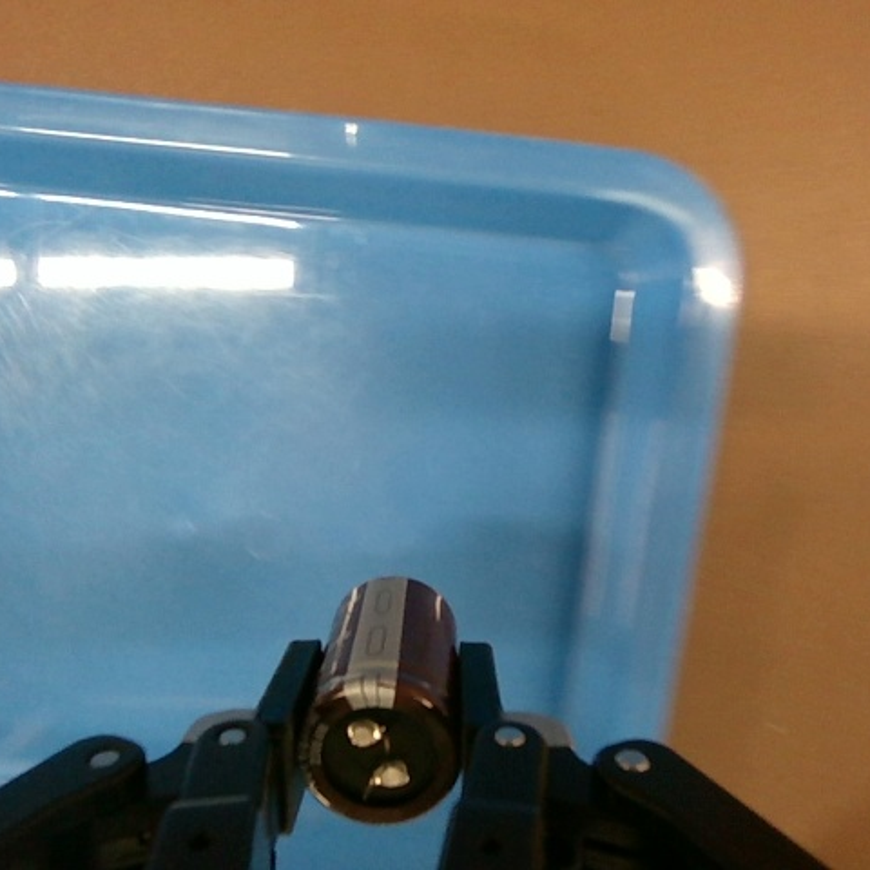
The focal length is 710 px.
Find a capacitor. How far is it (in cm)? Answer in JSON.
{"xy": [379, 738], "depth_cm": 12.1}
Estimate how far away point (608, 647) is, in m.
0.24
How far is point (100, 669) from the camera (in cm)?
25.3
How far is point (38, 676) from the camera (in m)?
0.25
